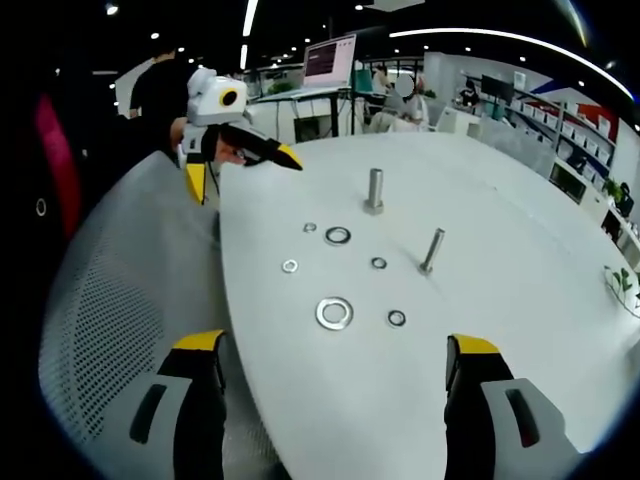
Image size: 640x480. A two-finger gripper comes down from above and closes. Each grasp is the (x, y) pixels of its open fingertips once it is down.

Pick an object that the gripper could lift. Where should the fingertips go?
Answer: [[413, 239], [451, 268]]

